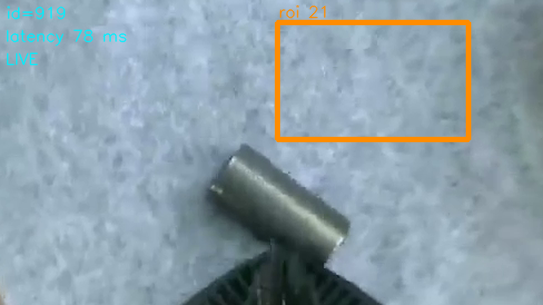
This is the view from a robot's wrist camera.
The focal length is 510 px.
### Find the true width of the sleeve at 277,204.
0.017 m.

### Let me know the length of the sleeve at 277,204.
0.034 m.

